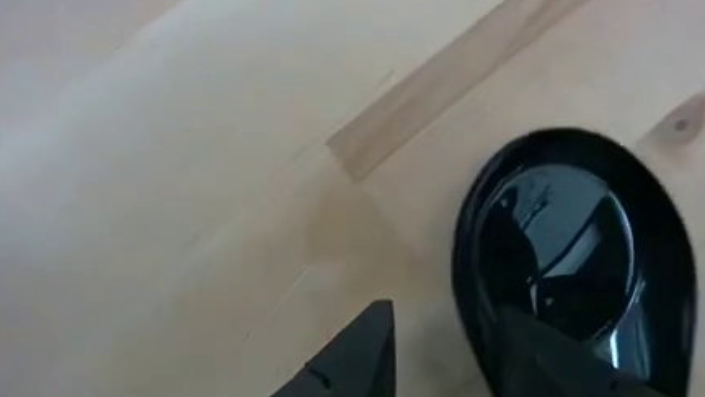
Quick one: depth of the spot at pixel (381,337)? 8.7 centimeters
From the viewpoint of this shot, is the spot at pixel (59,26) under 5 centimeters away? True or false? False
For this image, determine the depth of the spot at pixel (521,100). 11.8 centimeters
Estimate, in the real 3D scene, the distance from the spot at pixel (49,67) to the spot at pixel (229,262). 5.7 centimeters
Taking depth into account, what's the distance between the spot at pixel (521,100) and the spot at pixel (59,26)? 10.2 centimeters
